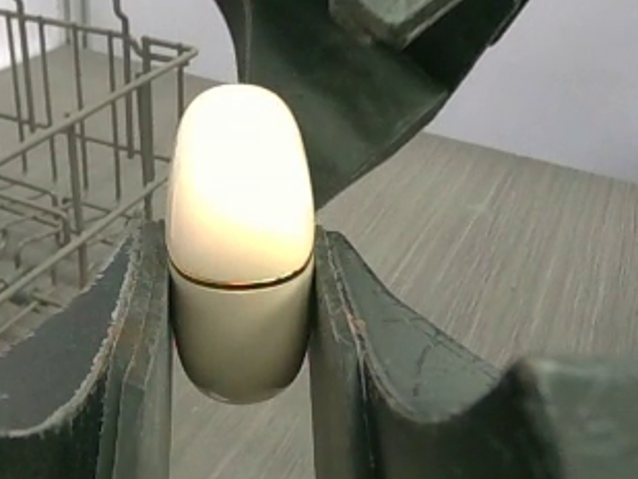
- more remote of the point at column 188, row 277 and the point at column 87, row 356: point at column 188, row 277
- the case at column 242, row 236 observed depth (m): 0.11
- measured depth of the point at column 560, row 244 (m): 0.65
